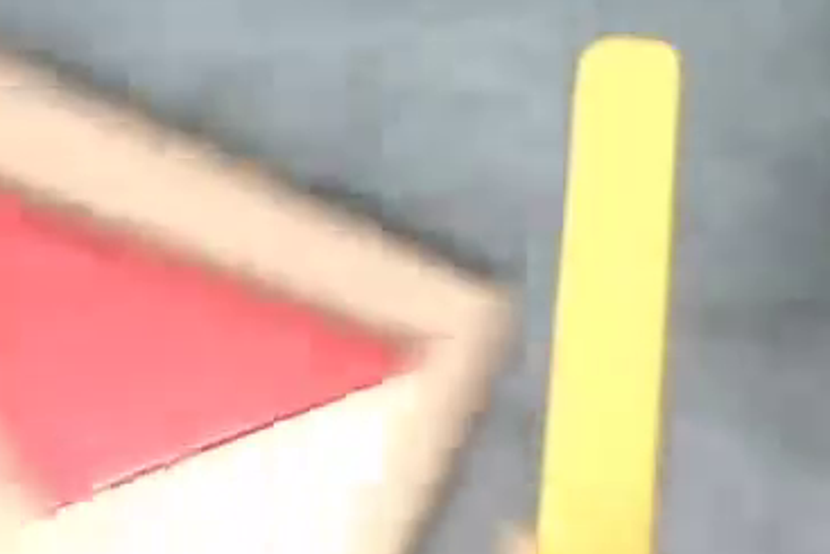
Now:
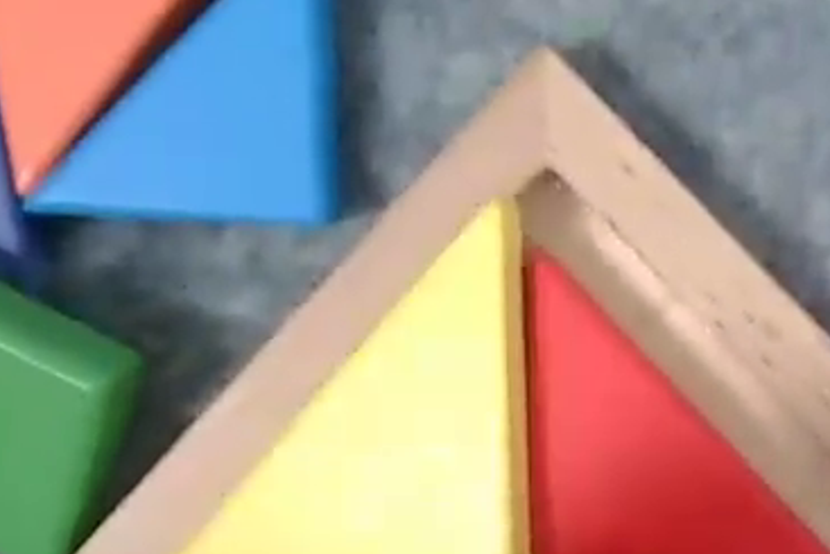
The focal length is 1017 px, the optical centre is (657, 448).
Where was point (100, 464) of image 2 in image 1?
out of view
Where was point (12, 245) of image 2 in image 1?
out of view
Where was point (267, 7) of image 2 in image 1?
out of view
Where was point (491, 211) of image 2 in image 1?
out of view
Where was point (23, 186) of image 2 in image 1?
out of view
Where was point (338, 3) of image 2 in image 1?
out of view
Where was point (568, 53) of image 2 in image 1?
out of view
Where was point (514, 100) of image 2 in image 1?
out of view
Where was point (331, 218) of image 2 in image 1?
out of view
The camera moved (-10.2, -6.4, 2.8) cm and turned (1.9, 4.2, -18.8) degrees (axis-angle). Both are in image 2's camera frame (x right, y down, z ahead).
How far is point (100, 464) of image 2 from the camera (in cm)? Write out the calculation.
In image 1: out of view, so can't triangulate
Depth ≈ 13.3 cm
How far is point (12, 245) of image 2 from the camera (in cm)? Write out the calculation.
In image 1: out of view, so can't triangulate
Depth ≈ 12.9 cm
